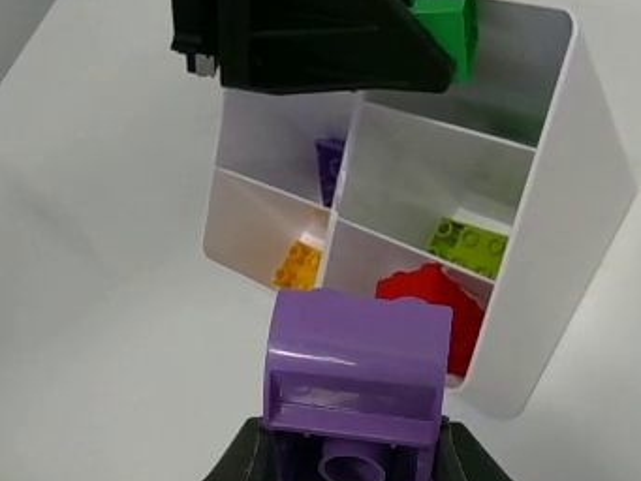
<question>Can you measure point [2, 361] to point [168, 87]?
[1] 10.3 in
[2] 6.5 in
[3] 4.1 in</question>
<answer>[1] 10.3 in</answer>
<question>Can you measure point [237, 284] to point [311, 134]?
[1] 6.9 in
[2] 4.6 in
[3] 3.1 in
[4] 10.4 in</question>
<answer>[2] 4.6 in</answer>
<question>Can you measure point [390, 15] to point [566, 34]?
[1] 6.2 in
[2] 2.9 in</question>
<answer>[2] 2.9 in</answer>
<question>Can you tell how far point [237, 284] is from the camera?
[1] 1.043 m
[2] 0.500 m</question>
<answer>[2] 0.500 m</answer>
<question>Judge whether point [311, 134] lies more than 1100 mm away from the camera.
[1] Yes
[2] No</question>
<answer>[2] No</answer>
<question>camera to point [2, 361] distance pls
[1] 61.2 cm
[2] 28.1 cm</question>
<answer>[1] 61.2 cm</answer>
